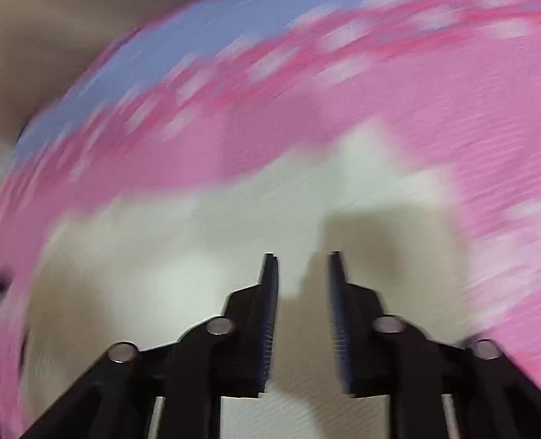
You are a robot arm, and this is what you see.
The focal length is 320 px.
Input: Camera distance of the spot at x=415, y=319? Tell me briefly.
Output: Its depth is about 0.187 m.
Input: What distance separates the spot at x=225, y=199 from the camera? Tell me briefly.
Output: 0.283 m, roughly.
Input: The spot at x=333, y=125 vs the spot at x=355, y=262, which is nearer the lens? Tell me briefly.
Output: That would be the spot at x=355, y=262.
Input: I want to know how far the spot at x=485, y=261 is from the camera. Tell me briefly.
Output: Roughly 0.179 m from the viewpoint.
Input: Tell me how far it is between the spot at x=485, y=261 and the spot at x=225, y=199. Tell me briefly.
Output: 0.215 m
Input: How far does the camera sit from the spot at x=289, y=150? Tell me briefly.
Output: Maybe 0.277 m.
